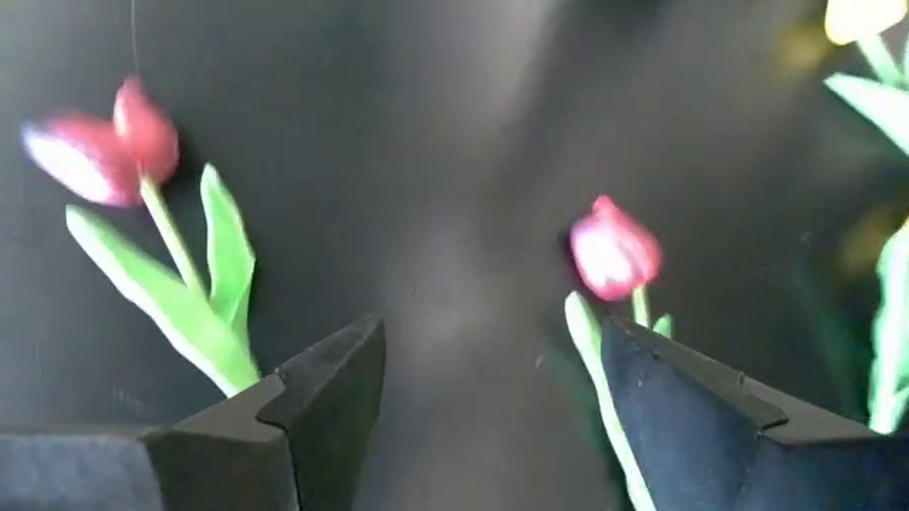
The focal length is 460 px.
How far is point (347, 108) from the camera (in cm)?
23.7
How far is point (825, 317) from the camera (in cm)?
25.7
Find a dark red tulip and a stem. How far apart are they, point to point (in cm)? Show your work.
Dark red tulip: at (617, 254), depth ~ 21.8 cm
Stem: at (156, 205), depth ~ 20.3 cm
Offset across the image ~ 21.1 cm
Depth offset = 21.8 - 20.3 = 1.5 cm
Total distance = sqrt(offset across the image**2 + depth offset**2) = sqrt(21.1**2 + 1.5**2) = 21.2 cm
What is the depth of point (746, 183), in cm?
26.5
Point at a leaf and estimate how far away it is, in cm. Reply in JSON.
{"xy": [203, 339], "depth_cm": 18.5}
